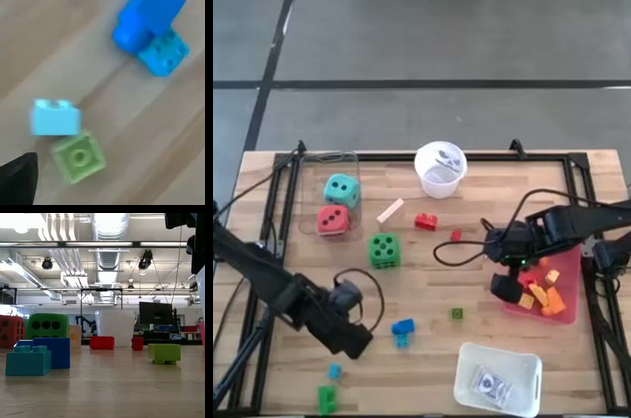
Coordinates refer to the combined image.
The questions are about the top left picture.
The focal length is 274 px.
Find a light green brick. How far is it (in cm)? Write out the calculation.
Pixel: (78, 157)
Edges: (57, 166), (99, 146)
Size in pixels = sqrt((99 - 57)^2 + (166 - 146)^2) = 47 px
True size ≈ 3.6 cm
Distance = focal length * true size / size in pixels = 274 * 3.6 / 47 = 21.0 cm
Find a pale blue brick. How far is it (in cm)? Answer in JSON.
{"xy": [56, 118], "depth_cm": 19.7}
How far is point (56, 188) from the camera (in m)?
0.238
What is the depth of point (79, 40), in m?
0.226
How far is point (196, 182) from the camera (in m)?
0.284
